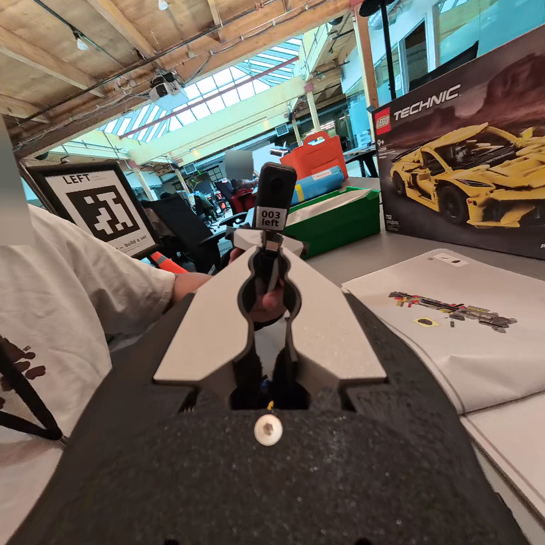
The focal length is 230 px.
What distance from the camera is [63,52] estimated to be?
339.3 centimetres

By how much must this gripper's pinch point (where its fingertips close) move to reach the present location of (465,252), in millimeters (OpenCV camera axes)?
(325, -18, 232)

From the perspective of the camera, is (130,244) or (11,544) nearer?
(11,544)

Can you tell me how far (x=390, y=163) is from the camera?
1.545 ft

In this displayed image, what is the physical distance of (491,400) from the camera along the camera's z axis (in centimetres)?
18.3

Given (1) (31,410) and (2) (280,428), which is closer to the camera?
(2) (280,428)

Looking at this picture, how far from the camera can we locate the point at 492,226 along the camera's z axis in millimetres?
346

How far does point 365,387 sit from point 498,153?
0.413m

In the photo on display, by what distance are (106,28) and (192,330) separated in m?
5.305

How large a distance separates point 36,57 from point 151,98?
4.597 feet

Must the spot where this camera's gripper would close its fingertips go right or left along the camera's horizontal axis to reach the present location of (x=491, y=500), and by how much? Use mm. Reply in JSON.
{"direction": "right", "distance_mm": 42}

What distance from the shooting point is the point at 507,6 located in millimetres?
3162

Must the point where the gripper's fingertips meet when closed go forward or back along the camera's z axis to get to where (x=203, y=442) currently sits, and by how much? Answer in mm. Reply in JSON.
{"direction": "back", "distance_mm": 105}

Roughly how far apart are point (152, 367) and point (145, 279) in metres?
0.435

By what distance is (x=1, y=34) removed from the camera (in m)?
2.694

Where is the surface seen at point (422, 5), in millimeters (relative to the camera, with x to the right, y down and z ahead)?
(2750, -4908, 4199)

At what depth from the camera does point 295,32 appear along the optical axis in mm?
3994

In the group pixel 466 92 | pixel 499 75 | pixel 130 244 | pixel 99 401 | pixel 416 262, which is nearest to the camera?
pixel 99 401

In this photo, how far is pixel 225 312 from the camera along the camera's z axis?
86 mm

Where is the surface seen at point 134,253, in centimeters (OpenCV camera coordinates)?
(-45.5, -6.4, 75.4)

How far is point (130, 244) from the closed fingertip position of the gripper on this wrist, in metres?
0.757

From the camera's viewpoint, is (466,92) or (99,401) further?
(466,92)

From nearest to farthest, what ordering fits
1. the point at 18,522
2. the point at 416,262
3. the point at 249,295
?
the point at 249,295 < the point at 18,522 < the point at 416,262

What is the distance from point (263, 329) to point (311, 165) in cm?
125.7

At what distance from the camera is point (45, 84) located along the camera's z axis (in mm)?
3673

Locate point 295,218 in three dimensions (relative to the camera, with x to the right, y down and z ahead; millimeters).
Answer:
(56, -129, 553)

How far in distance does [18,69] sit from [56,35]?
767 millimetres
